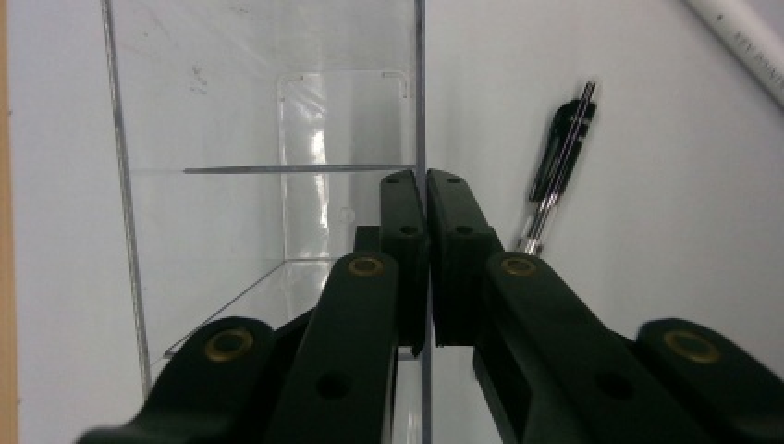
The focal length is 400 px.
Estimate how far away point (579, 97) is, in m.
0.19
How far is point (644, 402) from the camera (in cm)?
4.9
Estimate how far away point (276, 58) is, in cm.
21.7
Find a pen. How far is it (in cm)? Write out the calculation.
Pixel: (572, 117)
Edges: (543, 162), (571, 172)
Span in the image = √((571 − 543)² + (172 − 162)²) = 30 px
True span ≈ 1.3 cm
Distance = focal length × true span ÷ span in the image = 400 × 1.3 ÷ 30 = 17.3 cm
